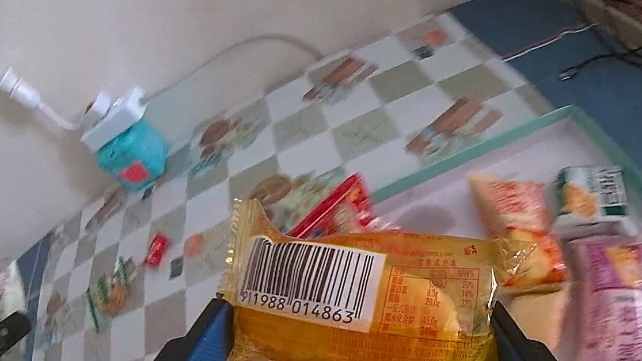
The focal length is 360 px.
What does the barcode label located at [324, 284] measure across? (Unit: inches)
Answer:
0.9in
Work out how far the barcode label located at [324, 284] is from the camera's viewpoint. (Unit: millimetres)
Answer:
It's roughly 100mm from the lens.
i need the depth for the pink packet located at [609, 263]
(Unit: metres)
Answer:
Its depth is about 0.183m.
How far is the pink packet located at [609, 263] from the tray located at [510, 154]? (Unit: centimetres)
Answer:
I'd say 14.1cm.
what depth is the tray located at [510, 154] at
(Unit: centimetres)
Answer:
Depth: 29.4cm.
